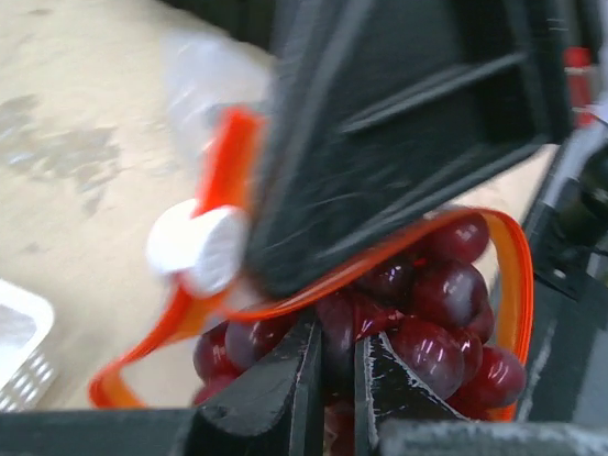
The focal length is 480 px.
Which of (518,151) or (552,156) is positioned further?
(552,156)

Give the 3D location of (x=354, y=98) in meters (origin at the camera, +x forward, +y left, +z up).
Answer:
(0.097, -0.011, 0.026)

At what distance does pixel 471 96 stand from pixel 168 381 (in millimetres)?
356

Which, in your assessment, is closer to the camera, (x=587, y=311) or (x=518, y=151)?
(x=518, y=151)

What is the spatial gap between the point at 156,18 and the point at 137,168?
26.6 centimetres

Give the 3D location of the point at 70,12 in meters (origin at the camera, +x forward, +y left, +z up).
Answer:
(0.638, 0.287, 0.269)

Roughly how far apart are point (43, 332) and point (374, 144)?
0.975 ft

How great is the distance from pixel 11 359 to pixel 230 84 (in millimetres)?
388

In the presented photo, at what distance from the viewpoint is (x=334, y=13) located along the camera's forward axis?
10.0cm

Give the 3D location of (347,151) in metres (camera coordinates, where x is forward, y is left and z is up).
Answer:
(0.097, -0.009, 0.016)

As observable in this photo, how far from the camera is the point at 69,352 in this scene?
1.306 ft

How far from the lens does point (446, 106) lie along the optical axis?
0.11 m

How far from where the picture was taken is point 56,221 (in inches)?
18.28

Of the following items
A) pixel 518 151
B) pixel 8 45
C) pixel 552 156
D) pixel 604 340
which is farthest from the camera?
pixel 552 156

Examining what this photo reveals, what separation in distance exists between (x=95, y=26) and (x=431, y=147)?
0.64 meters

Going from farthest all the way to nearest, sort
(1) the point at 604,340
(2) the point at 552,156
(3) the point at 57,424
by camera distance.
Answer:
(2) the point at 552,156
(1) the point at 604,340
(3) the point at 57,424

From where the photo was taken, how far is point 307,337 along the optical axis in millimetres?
113

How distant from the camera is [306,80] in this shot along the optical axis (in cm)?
9.8

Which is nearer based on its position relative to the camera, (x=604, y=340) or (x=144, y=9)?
(x=604, y=340)

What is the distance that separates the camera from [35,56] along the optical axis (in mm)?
582

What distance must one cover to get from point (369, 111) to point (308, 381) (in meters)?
0.06

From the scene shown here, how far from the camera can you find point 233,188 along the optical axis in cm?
8.8

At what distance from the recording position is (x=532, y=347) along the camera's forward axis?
0.46 meters
